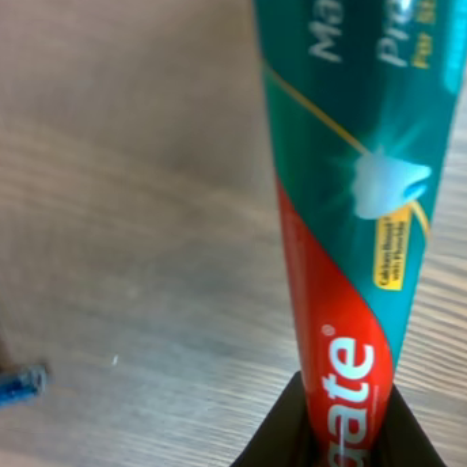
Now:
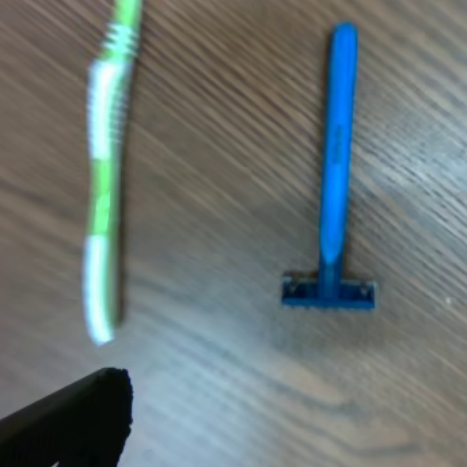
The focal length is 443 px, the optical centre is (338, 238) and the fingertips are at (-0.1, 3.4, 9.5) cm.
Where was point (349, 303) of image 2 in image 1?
[11, 398]
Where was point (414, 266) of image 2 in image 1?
[72, 340]
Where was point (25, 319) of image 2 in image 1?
out of view
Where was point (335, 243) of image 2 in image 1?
out of view
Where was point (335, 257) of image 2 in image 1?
out of view
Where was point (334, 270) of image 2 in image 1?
out of view
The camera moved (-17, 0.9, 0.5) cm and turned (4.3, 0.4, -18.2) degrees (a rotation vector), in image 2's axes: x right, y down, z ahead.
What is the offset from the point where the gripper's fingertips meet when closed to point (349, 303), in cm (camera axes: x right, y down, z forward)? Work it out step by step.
Match in image 1: (11, 398)
Lens distortion: small
Corrected for the turn = (11, 398) rotated by (-4.3, -0.4, 18.2) degrees = (-41, 322)
Disparity in x = -41 − 349 = -390 px
Pixels from centre = -41 − 338 = -379 px
Depth = (focal length × move right − pixels from centre × move ahead) ÷ disparity = (443 × (-17) − (-379) × 0.5) ÷ (-390) = (-7531 − (-189.5)) ÷ (-390) = -7341.5 ÷ (-390) = 18.8 cm
Right of the camera = (x − centre x) × depth ÷ focal length = (349 − 338) × 18.8 ÷ 443 = 0.5 cm
Down from the camera = (y − centre y) × depth ÷ focal length = (303 − 238) × 18.8 ÷ 443 = 2.8 cm
Offset = (right, down, depth) − fingertips = (0.5, 2.8, 18.8) − (-0.1, 3.4, 9.5) = (0.6, -0.6, 9.3) cm
Between the fingers? no
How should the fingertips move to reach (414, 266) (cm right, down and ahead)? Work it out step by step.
Match in image 1: (72, 340)
Lens distortion: small
Corrected for the turn = (72, 340) rotated by (-4.3, -0.4, 18.2) degrees = (40, 285)
Disparity in x = 40 − 414 = -374 px
Pixels from centre = 40 − 338 = -298 px
Depth = (focal length × move right − pixels from centre × move ahead) ÷ disparity = (443 × (-17) − (-298) × 0.5) ÷ (-374) = (-7531 − (-149)) ÷ (-374) = -7382 ÷ (-374) = 19.7 cm
Right of the camera = (x − centre x) × depth ÷ focal length = (414 − 338) × 19.7 ÷ 443 = 3.4 cm
Down from the camera = (y − centre y) × depth ÷ focal length = (266 − 238) × 19.7 ÷ 443 = 1.2 cm
Offset = (right, down, depth) − fingertips = (3.4, 1.2, 19.7) − (-0.1, 3.4, 9.5) = (3.5, -2.2, 10.2) cm
Between the fingers? no
